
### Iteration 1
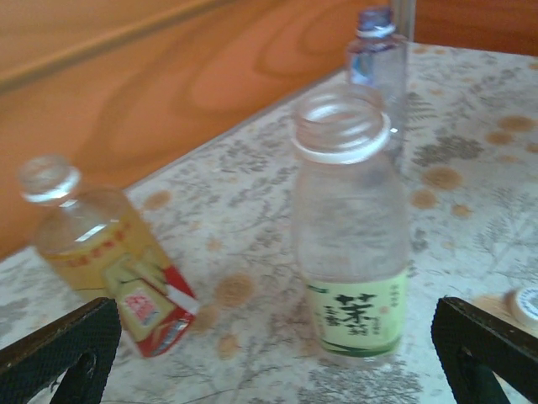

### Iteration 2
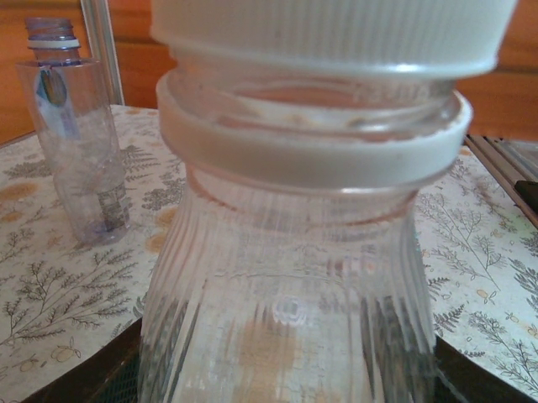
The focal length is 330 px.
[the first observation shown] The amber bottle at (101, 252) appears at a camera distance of 0.205 m.
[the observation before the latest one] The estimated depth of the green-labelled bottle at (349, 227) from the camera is 0.150 m.
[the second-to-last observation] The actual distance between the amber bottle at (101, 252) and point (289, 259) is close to 0.180 m.
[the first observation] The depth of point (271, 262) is 0.333 m.
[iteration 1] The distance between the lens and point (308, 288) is 0.181 m.
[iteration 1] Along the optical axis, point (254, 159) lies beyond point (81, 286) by 0.265 m.
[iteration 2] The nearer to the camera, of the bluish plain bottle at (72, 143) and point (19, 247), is the bluish plain bottle at (72, 143).
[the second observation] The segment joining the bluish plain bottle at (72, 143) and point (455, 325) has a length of 0.321 m.
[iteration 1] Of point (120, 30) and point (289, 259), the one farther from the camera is point (120, 30).
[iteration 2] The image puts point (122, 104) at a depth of 0.728 m.
